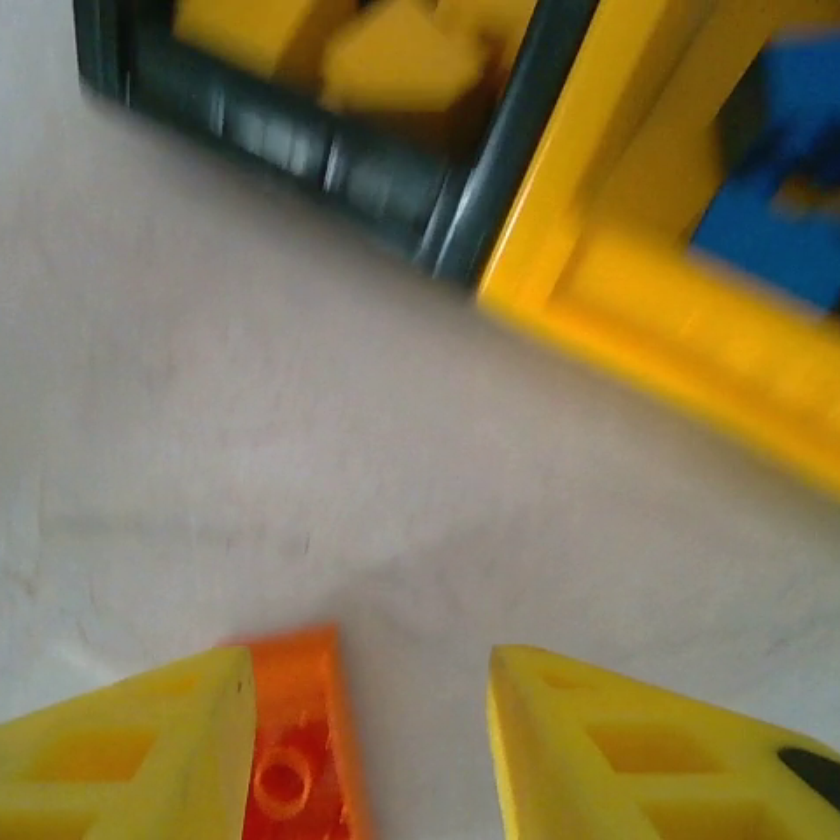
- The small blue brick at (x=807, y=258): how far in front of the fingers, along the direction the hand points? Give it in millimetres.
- 78 mm.
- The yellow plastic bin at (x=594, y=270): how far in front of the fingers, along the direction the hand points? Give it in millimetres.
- 72 mm.
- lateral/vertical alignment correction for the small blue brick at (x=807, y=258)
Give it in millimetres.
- 94 mm right, 40 mm up.
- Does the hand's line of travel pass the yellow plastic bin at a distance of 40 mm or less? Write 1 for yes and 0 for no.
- 0
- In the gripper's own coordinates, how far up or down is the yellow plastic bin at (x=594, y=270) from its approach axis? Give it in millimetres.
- 38 mm up.
